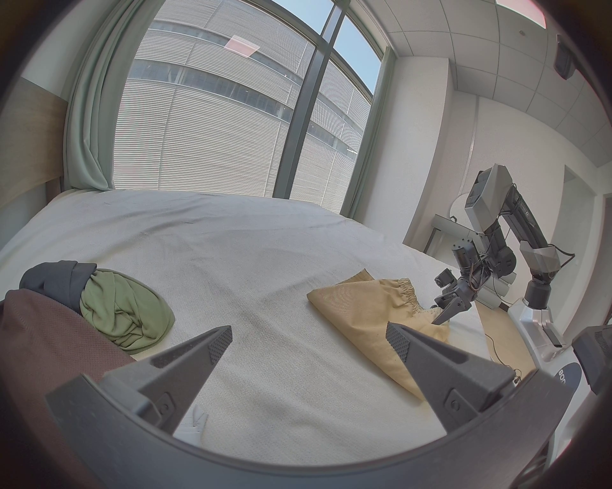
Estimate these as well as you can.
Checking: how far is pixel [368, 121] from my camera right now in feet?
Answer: Approximately 5.5 feet.
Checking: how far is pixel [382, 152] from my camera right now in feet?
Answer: Approximately 5.9 feet.
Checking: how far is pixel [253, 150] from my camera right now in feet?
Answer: Approximately 3.9 feet.
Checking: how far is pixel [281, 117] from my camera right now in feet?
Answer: Approximately 4.0 feet.
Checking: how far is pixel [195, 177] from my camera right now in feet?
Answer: Approximately 3.2 feet.
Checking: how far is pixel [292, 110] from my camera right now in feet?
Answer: Approximately 4.1 feet.
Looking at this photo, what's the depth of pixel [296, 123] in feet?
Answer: Estimated at 4.1 feet.
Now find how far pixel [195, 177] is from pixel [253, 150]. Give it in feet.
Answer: I'd say 1.7 feet.
